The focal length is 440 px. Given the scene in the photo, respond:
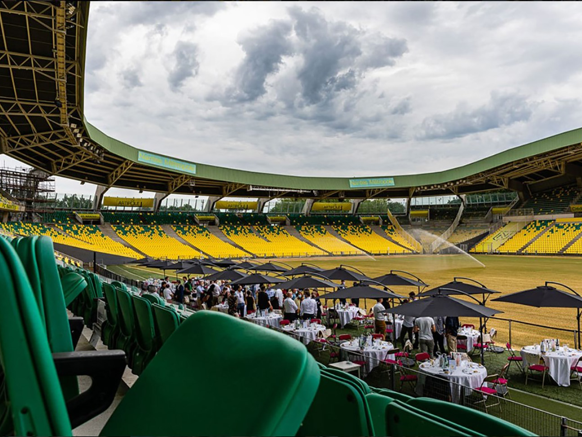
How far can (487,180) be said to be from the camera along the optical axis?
203 feet

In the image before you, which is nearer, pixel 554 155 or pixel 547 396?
pixel 547 396

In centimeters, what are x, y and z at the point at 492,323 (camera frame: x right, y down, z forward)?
(745, 387, 1617)

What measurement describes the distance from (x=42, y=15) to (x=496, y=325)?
20.1 metres

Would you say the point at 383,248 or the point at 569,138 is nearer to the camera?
the point at 569,138

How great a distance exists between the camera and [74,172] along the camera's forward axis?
156ft

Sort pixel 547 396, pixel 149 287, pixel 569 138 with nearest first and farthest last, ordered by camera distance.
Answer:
pixel 547 396 → pixel 149 287 → pixel 569 138

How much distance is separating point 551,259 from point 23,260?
175 feet

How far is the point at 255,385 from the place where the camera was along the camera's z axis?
1106 mm

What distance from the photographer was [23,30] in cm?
1846

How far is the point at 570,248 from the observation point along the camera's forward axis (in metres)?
51.2

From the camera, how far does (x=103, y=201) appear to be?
6292 cm

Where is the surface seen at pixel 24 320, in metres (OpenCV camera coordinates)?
(-0.56, 0.21, 0.91)

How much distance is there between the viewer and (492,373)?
10871 mm

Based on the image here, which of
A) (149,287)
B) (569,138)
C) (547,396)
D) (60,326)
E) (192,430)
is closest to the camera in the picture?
(192,430)

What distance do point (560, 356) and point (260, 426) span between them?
1120 centimetres

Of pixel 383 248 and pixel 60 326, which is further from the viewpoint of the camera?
pixel 383 248

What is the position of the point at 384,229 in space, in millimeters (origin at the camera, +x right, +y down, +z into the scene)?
(16462, 1871, 77044)

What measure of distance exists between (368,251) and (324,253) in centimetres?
759

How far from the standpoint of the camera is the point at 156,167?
4384cm

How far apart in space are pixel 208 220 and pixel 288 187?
16.6 metres

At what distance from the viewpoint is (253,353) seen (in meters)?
1.20

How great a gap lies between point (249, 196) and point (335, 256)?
57.5 ft
